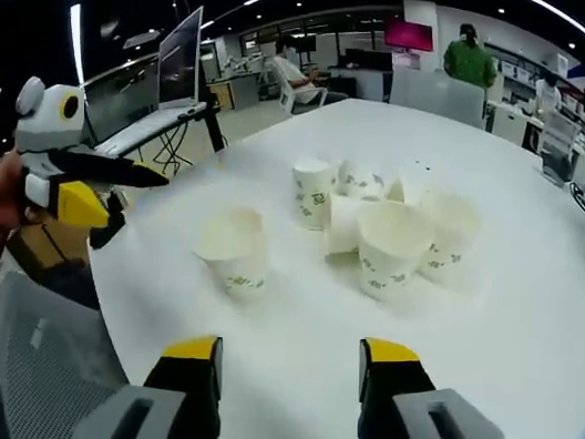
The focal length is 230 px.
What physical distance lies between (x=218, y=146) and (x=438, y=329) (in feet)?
2.267

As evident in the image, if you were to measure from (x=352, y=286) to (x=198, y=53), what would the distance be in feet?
1.671

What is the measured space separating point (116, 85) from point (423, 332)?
6.018 meters

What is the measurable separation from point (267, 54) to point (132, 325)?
610.3 centimetres

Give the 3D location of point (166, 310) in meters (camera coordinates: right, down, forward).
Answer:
(-0.152, 0.111, 0.237)

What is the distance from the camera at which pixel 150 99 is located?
4.116 metres

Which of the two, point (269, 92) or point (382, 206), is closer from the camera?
point (382, 206)

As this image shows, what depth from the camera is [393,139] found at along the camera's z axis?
567 millimetres

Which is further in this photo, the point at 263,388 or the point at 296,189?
the point at 296,189

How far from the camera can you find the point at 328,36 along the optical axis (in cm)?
374.3

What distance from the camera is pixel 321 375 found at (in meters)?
0.173

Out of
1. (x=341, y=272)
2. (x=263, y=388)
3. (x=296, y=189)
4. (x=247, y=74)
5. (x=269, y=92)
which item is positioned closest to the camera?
(x=263, y=388)

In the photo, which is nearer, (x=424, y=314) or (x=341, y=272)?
(x=424, y=314)

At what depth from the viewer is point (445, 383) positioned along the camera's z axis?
0.140 metres

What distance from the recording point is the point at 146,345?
0.199 metres

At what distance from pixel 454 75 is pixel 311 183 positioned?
2.084 m

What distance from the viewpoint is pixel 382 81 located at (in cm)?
297.6

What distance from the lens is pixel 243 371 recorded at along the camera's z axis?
0.592 feet

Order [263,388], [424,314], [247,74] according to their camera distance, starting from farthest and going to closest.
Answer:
[247,74]
[424,314]
[263,388]

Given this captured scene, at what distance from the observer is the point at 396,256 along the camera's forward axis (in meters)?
0.176

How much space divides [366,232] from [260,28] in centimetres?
622.6

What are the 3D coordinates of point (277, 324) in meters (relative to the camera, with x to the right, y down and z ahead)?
(-0.015, 0.106, 0.219)

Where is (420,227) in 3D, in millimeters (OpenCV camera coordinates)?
(115, 7, 187)
